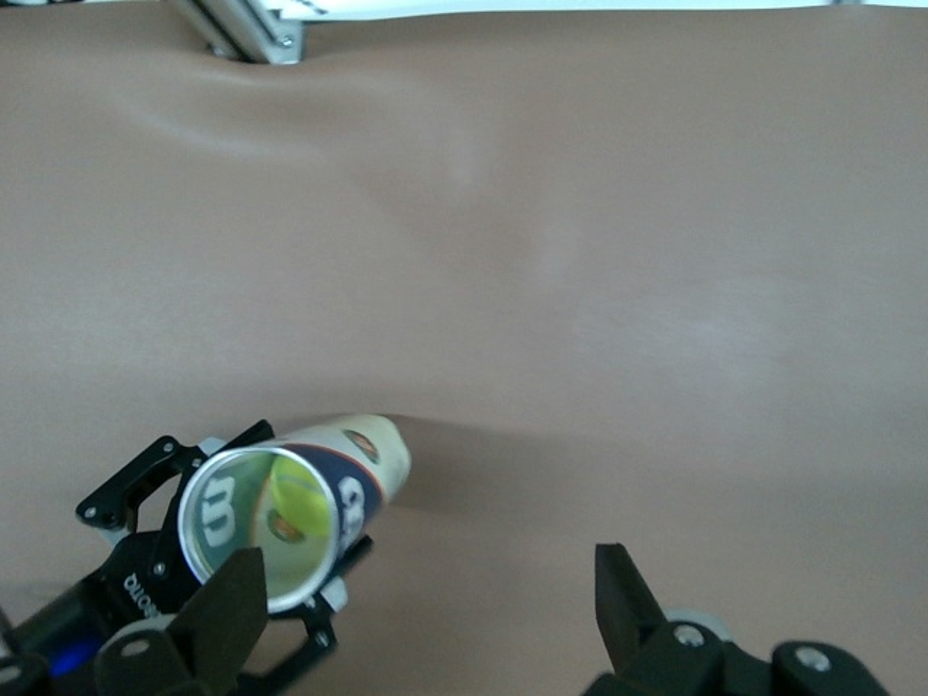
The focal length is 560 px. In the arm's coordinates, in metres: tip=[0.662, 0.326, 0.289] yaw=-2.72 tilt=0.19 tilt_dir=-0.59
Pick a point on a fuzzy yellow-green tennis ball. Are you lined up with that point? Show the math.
Fuzzy yellow-green tennis ball: pixel (300, 503)
Spot straight below the gripper: (487, 440)
Error right in the image ≈ -0.084 m
Error up in the image ≈ -0.012 m
Image right, in the arm's axes = (cos(yaw), sin(yaw)) = (cos(-2.72), sin(-2.72)) = (-0.912, -0.409)
Image up, in the arm's axes = (-sin(yaw), cos(yaw)) = (0.409, -0.912)
Move = error right × image right + error up × image up = -0.084 × (-0.912, -0.409) + (-0.012) × (0.409, -0.912) = (0.072, 0.045) m
Target = tip + move = (0.662, 0.326) + (0.072, 0.045) = (0.734, 0.371) m
Length of the move = √(0.072² + 0.045²) = 0.085 m
Lined up (within 0.02 m)? 0.085 ≥ 0.02, so no
